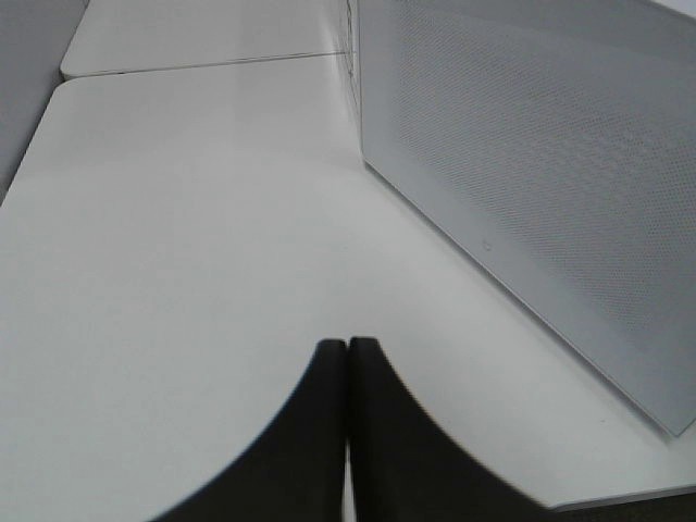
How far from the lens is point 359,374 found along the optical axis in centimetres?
9.8

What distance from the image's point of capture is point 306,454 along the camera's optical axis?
7.3 cm

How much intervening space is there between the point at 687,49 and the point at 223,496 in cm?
25.6

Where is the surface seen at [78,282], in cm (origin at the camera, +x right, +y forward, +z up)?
(-23.0, 46.5, -3.9)

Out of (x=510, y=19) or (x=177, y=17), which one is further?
(x=177, y=17)

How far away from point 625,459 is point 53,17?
2.572ft

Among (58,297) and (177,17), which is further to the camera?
(177,17)

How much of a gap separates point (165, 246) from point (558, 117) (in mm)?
346

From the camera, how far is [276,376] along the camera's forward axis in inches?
15.66

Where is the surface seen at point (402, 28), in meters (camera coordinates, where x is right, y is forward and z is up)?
(0.042, 0.398, 0.154)

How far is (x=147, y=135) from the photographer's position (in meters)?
0.60

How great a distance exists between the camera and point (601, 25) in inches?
10.17

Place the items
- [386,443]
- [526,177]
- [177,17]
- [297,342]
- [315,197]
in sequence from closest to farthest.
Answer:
[386,443], [526,177], [297,342], [315,197], [177,17]

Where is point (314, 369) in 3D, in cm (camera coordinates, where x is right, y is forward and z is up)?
(-0.6, 10.0, -2.5)

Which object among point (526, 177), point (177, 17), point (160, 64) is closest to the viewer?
point (526, 177)

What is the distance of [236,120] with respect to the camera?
0.61m

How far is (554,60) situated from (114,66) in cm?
59.3

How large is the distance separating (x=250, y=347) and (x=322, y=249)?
11.2cm

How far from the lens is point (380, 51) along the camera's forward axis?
0.43m

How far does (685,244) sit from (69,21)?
2.590 ft

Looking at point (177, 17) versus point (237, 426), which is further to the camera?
point (177, 17)

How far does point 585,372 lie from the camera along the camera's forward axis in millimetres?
391

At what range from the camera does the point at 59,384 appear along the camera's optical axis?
0.40 meters
